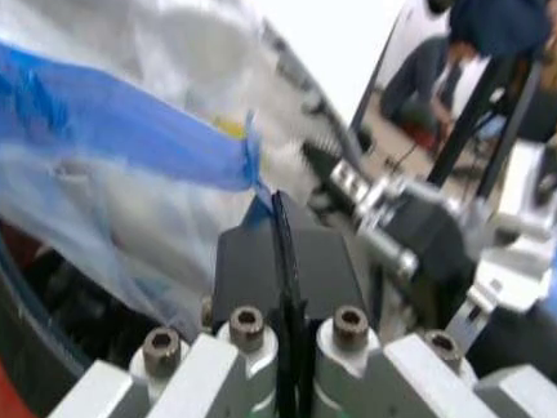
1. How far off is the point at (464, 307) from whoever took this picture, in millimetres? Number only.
227
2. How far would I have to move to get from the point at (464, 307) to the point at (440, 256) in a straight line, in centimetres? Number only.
2
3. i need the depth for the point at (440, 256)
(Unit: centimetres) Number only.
23
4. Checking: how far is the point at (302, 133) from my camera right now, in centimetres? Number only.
30
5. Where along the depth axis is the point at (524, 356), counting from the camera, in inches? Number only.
8
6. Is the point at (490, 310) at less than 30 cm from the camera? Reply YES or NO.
YES
